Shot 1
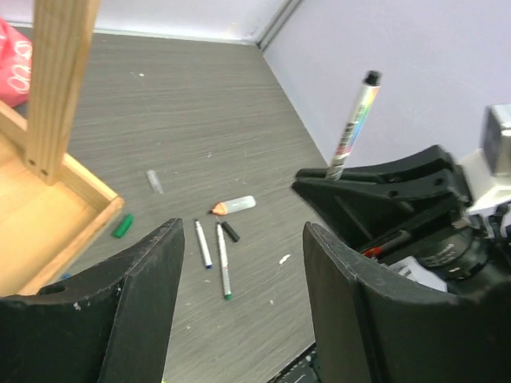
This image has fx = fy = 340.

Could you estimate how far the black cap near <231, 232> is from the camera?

60.2cm

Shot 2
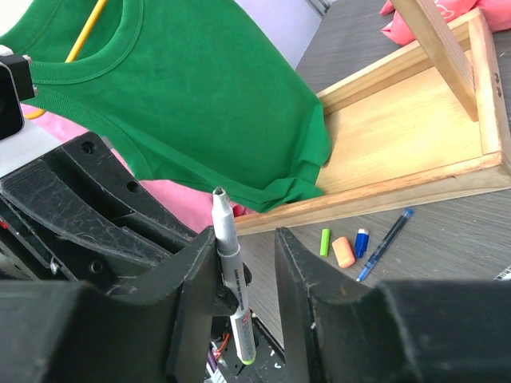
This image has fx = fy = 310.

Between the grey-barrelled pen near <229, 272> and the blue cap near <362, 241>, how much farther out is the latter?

29.0cm

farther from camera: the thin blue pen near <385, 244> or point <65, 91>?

the thin blue pen near <385, 244>

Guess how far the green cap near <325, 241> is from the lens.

47.5cm

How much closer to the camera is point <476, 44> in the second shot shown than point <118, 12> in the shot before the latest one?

29.9cm

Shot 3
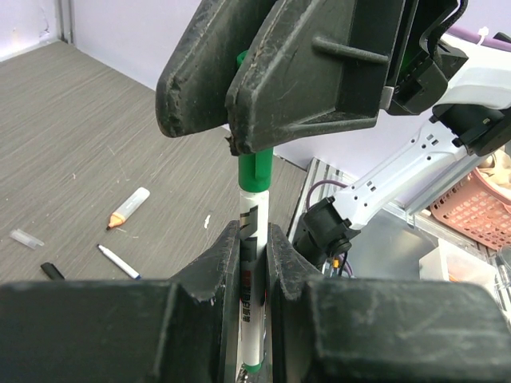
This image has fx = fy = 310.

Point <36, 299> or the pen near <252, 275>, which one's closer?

point <36, 299>

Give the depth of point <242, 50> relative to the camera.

8.3cm

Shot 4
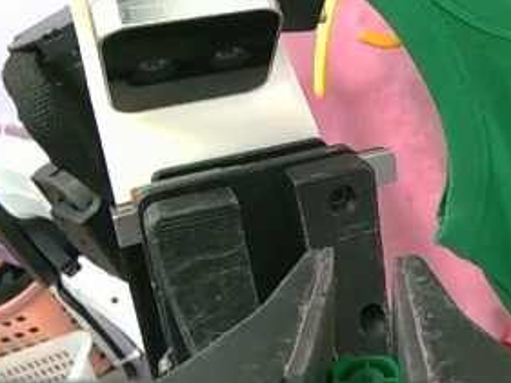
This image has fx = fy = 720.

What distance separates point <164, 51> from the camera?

17.1cm

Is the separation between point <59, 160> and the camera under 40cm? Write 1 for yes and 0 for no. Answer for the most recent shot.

1

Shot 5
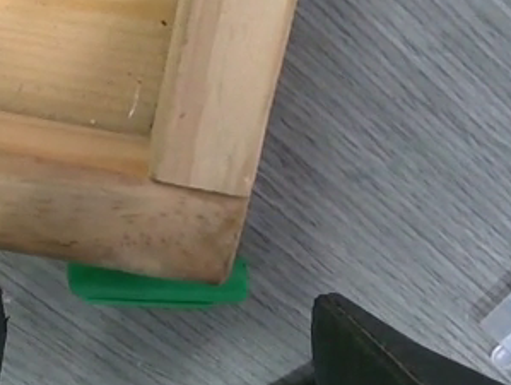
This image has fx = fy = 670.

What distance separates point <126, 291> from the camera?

15.2cm

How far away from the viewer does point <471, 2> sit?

15.9cm

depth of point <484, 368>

18.1cm

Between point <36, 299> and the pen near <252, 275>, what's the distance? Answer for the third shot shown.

9.1cm

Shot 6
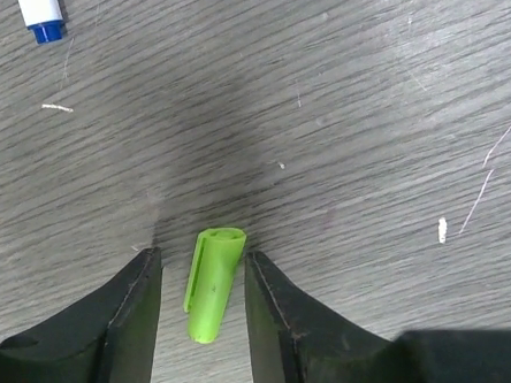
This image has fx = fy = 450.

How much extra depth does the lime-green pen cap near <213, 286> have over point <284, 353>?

7.0cm

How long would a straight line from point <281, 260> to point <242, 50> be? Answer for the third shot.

6.1cm

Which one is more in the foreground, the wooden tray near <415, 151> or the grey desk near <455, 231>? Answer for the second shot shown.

the grey desk

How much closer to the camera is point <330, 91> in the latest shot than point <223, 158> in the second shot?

33.9cm

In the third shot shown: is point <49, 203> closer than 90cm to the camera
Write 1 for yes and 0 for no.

1

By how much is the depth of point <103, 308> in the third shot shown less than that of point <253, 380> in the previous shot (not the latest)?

13.9cm

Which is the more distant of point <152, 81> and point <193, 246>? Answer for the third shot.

point <152, 81>

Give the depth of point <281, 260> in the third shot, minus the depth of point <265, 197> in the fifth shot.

-6.6cm

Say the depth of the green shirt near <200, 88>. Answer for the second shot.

42.4cm

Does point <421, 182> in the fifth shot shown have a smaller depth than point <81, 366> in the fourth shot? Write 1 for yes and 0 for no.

1

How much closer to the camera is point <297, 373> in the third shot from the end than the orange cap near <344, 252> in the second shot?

34.9cm

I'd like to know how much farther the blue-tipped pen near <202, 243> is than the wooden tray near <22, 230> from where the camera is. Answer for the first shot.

13.6cm

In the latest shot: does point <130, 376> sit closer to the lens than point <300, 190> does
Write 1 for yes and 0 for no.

1

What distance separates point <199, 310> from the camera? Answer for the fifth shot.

16.5cm

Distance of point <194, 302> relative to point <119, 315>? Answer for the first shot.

47.1cm

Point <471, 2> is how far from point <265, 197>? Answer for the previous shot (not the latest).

6.3cm

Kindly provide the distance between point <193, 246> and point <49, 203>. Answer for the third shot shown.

24.2cm

